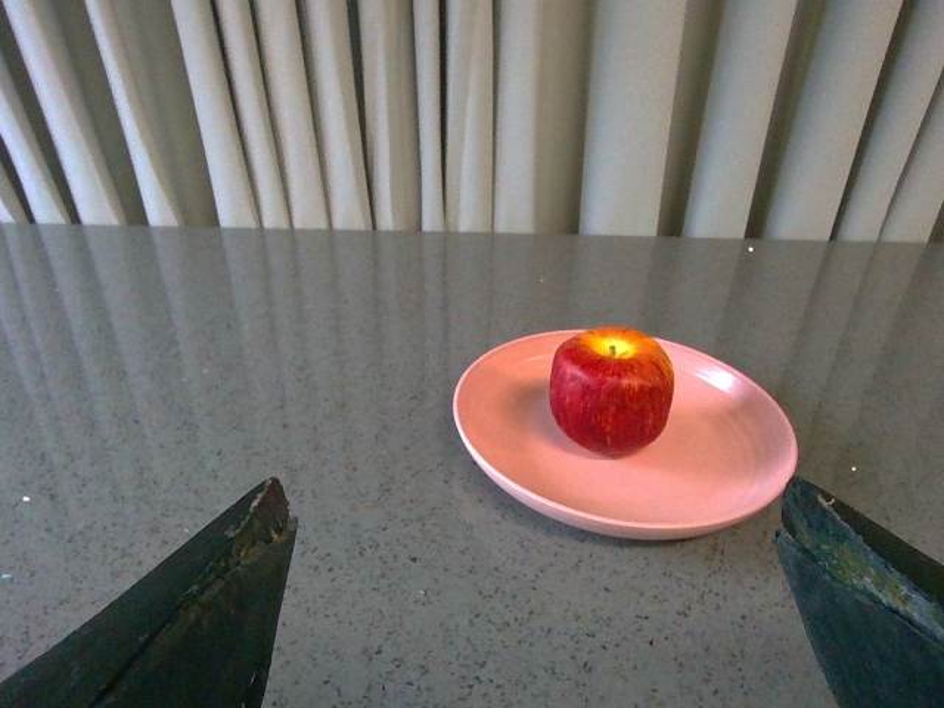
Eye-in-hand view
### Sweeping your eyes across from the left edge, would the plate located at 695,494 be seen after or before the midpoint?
after

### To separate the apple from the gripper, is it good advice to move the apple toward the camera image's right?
yes

